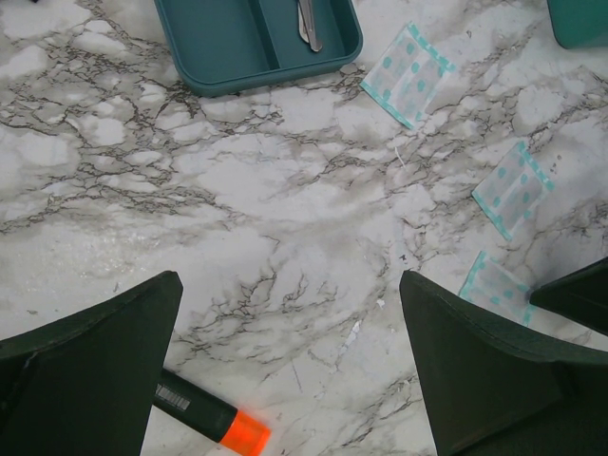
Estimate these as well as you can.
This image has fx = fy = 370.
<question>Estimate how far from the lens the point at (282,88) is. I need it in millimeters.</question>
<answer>Estimated at 321 mm.</answer>
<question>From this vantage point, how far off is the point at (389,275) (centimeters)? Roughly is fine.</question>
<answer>Approximately 34 cm.</answer>
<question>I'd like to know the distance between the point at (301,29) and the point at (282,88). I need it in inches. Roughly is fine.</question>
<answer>Roughly 2 in in a straight line.</answer>
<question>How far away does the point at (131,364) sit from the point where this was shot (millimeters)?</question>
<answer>About 108 mm.</answer>
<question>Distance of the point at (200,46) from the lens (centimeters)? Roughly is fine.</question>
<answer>I'd estimate 30 cm.</answer>
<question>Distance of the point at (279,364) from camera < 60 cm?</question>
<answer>Yes.</answer>
